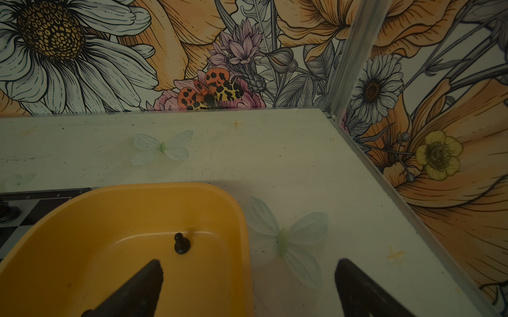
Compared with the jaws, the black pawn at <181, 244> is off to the left.
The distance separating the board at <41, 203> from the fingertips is 26.6 centimeters.
